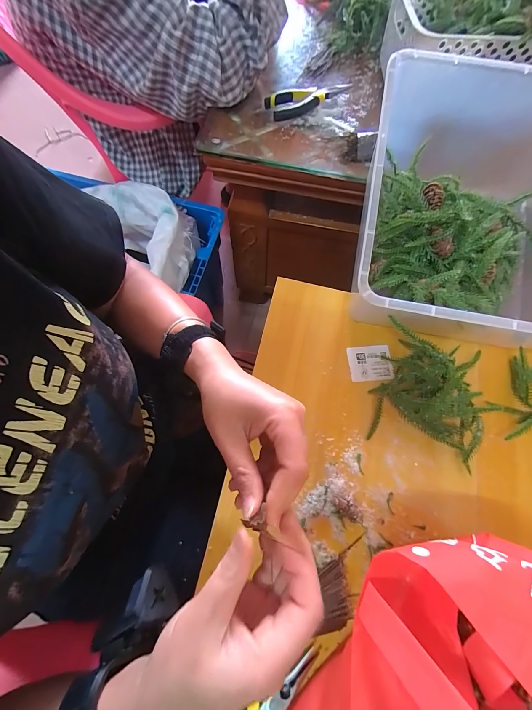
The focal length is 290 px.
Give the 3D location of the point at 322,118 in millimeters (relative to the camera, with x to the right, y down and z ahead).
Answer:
(96, -403, 497)

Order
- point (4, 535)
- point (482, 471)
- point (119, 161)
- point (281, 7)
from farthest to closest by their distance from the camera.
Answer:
1. point (119, 161)
2. point (281, 7)
3. point (482, 471)
4. point (4, 535)

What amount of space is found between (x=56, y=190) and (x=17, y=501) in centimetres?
22.8

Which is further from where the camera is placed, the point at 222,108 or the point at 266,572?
the point at 222,108

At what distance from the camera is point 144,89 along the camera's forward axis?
1.611 ft

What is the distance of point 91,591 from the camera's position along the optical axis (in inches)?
14.29

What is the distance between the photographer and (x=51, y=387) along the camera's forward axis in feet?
0.638

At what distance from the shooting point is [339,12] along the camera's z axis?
1.919 ft

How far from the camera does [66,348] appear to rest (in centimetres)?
20.0

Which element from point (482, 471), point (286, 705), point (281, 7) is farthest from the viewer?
point (281, 7)

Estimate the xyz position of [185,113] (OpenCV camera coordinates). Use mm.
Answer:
(-144, -432, 520)

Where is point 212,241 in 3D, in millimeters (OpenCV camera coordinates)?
(-130, -275, 705)

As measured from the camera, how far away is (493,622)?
0.182 m

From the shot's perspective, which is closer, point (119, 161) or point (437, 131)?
point (437, 131)

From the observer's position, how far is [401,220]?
354 millimetres

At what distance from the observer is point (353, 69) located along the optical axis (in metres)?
0.559

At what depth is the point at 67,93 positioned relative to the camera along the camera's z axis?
49.0 centimetres

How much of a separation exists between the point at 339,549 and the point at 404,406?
17.9 cm

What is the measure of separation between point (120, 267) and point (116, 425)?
15.6 centimetres

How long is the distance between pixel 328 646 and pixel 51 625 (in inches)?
13.08

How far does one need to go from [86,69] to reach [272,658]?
2.684ft

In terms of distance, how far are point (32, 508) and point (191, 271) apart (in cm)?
57.1

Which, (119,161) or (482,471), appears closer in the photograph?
(482,471)
